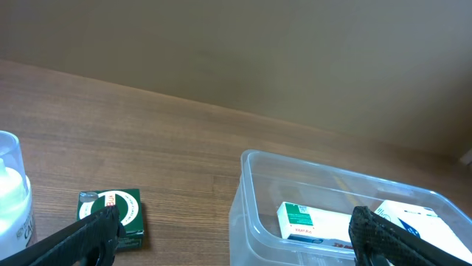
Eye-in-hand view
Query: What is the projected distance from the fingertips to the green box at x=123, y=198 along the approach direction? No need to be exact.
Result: Close to 5 inches.
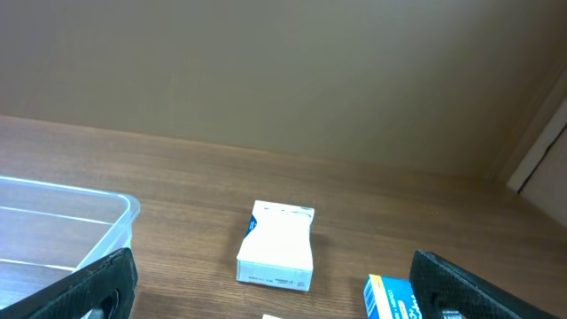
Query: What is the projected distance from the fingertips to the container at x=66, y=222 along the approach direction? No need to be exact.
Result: Close to 6 inches.
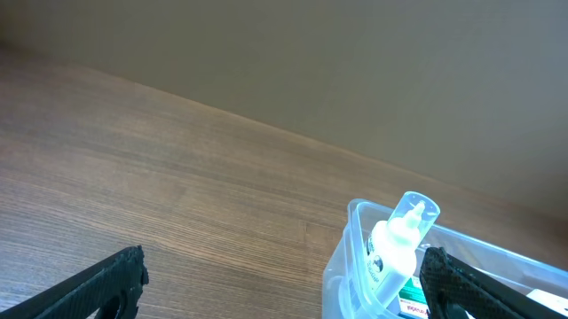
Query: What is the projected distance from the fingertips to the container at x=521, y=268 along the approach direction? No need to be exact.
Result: Close to 6 inches.
